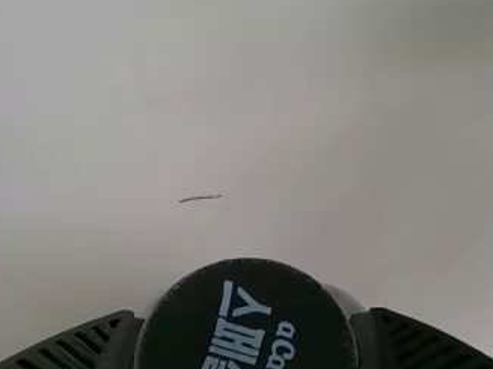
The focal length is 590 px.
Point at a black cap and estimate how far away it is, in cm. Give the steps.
Pixel: (246, 365)
Opposite edges: (134, 367), (355, 367)
Size in the image = 355 − 134 = 221 px
True size ≈ 4.0 cm
Distance from the camera = focal length × true size / size in the image = 590 × 4.0 / 221 = 10.7 cm
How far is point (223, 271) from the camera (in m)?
0.115
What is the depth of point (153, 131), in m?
0.336
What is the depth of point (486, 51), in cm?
37.4
